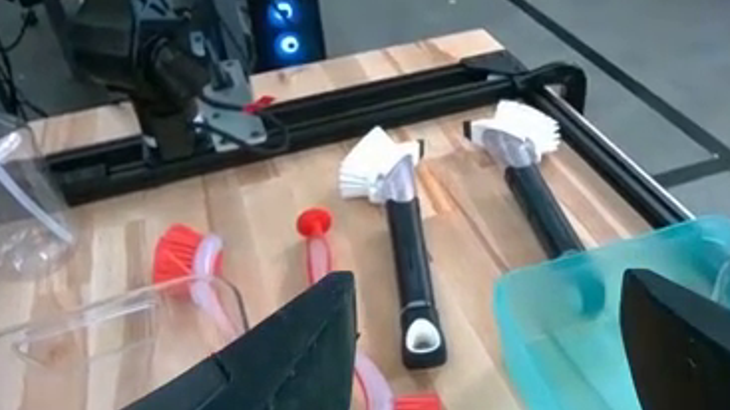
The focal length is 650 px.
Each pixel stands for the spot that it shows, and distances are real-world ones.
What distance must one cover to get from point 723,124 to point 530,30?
97.8 cm

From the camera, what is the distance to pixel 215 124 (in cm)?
64.3

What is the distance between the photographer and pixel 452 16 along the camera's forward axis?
2.929m

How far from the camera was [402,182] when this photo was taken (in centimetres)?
55.8

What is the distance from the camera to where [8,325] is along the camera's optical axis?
520mm

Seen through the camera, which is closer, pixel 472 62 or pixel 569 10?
pixel 472 62

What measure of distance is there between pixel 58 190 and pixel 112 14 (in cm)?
15.4

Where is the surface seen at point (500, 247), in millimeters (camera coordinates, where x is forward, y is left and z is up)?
(524, -112, -35)

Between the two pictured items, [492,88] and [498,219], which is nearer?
[498,219]

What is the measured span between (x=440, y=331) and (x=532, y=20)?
2.655 meters

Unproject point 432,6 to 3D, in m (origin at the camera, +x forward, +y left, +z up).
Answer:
(3.054, -0.331, 0.944)

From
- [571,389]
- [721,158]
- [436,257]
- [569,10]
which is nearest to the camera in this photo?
[571,389]

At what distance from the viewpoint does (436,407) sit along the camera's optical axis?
389 millimetres

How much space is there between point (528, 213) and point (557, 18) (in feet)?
8.280

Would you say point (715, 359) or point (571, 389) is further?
point (571, 389)

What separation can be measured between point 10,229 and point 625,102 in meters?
2.098

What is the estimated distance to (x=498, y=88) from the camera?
2.265 feet

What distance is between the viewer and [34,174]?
54.2 centimetres

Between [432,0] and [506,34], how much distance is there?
528 mm

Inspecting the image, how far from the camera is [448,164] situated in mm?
620

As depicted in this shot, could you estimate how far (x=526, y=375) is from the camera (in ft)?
1.271

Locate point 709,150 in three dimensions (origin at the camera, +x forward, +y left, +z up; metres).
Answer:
(1.935, -1.096, 0.174)

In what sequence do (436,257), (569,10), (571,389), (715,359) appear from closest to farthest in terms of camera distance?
(715,359) → (571,389) → (436,257) → (569,10)
